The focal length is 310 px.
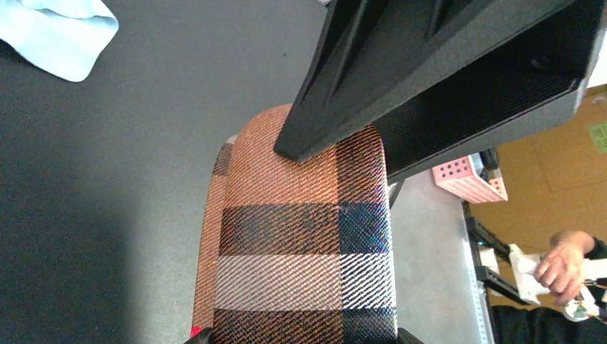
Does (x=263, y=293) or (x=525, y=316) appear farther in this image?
(x=525, y=316)

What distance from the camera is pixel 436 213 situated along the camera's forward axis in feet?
2.035

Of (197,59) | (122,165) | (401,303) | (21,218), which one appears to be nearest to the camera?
(21,218)

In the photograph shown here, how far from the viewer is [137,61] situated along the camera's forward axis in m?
0.238

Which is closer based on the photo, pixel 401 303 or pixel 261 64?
pixel 261 64

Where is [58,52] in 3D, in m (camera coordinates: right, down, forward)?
(-0.158, -0.077, 0.196)

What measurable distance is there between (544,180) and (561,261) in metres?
2.125

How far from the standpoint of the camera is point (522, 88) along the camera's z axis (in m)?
0.089

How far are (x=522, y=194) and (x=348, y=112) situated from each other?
3.095 metres

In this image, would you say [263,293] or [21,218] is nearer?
[263,293]

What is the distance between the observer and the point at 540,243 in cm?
238.3

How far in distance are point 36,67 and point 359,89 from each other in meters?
0.214

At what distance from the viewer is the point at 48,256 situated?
165mm

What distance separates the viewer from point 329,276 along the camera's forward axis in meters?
0.095

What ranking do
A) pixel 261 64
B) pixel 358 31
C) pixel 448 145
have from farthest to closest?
pixel 261 64 > pixel 448 145 > pixel 358 31

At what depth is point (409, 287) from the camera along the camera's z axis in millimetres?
448

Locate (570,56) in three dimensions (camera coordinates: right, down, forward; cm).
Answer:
(6.7, -3.0, 7.8)

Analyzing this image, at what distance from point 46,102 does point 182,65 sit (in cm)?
11.0

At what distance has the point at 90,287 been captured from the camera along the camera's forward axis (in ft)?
0.574

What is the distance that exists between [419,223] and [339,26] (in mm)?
508

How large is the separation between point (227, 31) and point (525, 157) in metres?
3.084

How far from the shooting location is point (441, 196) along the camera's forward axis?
2.199 feet

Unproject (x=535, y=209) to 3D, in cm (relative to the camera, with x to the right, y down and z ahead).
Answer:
(184.7, 28.3, 248.0)
